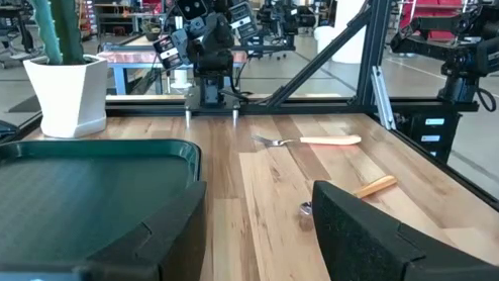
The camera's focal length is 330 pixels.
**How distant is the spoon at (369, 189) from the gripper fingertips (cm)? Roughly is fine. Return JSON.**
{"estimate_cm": 39}

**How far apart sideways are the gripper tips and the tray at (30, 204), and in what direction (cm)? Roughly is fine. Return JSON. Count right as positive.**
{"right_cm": -27}

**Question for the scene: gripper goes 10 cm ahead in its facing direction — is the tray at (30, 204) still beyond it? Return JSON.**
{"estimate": true}

